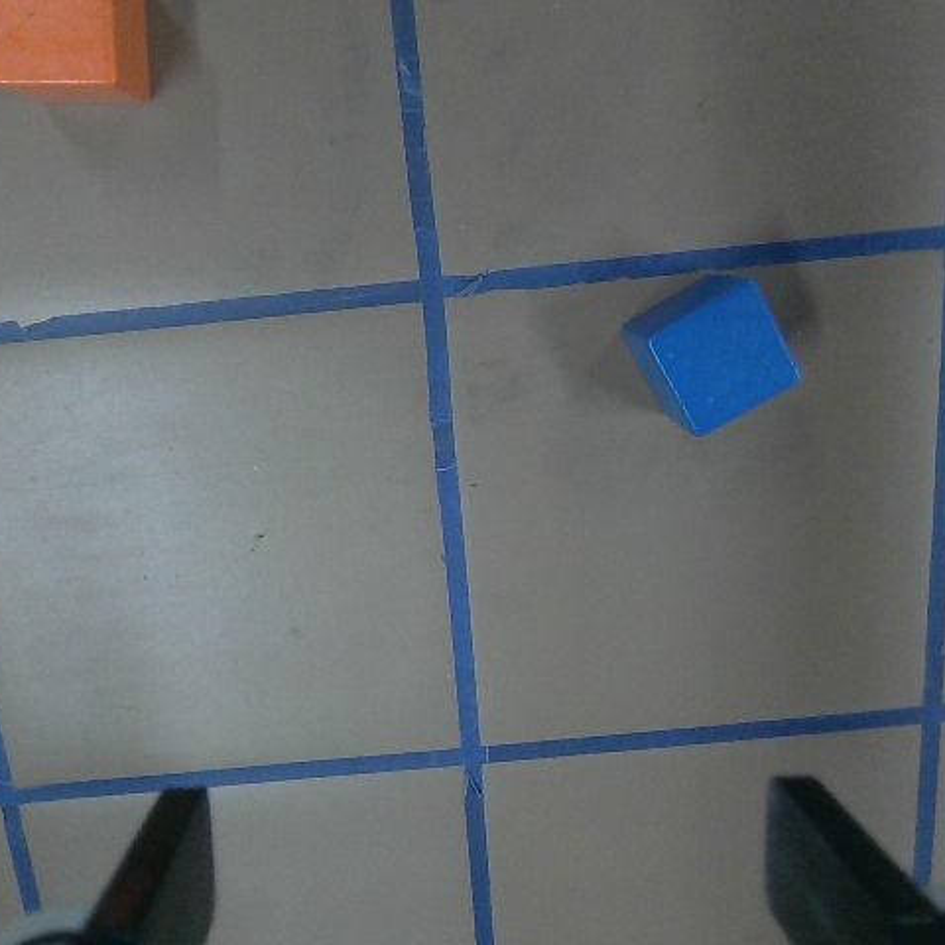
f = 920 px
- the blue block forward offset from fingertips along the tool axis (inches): 8.8
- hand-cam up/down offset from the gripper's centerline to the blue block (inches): up: 3.1
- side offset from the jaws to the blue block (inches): right: 4.3
